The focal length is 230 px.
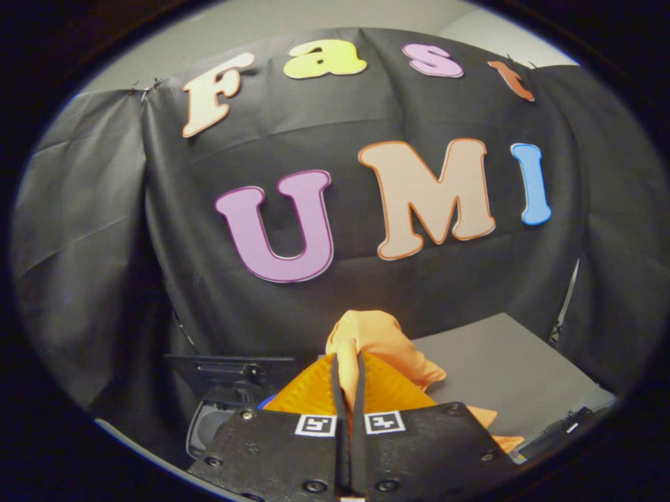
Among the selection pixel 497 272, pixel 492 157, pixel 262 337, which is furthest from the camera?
pixel 262 337

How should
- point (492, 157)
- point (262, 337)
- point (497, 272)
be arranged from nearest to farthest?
point (492, 157) → point (497, 272) → point (262, 337)

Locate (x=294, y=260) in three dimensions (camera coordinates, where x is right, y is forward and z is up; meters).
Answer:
(-0.102, 0.573, -0.027)

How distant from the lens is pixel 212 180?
0.527 m

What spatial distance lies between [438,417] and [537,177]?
2.579 feet

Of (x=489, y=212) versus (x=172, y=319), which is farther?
(x=172, y=319)

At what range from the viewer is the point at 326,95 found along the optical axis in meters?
0.448

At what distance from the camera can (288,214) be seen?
542mm

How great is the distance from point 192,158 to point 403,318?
31.74 inches

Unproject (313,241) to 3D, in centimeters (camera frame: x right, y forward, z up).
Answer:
(-5.2, 55.3, 2.6)

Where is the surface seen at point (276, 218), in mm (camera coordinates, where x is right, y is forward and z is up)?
(-144, 547, 92)

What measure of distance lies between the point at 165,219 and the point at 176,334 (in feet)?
1.375

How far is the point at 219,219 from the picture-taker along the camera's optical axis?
1.837 ft

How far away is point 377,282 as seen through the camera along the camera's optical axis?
576 millimetres

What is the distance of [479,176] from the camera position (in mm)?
477

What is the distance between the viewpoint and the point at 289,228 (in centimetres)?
55.2

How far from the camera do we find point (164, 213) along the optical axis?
1.734 feet

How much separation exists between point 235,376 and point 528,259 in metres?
0.884

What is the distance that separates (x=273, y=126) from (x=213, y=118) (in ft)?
0.651

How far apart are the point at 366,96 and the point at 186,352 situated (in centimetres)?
103.4

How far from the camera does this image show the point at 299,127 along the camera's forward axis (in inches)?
18.77

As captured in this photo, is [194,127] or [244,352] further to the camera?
[244,352]
